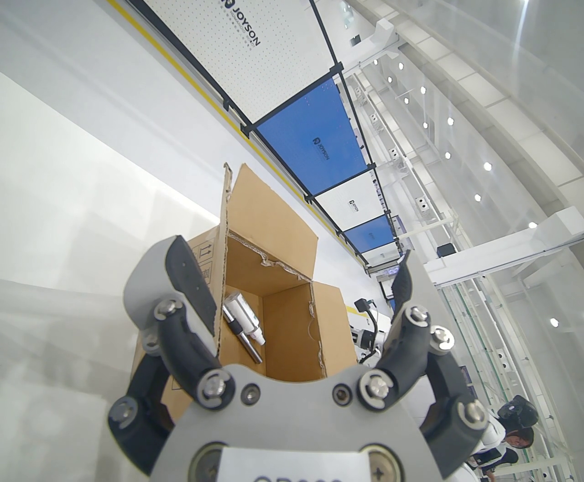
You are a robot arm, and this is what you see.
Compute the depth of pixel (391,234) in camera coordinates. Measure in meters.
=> I'd say 4.708 m.
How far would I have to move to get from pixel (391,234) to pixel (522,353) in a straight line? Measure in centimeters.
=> About 654.4 cm apart.
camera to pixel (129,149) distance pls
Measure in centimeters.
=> Looks like 106.8 cm.
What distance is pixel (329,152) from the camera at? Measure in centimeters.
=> Looks like 272.8 cm.
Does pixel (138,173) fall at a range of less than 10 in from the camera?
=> No.
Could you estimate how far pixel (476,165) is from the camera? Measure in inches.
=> About 259.1 in from the camera.
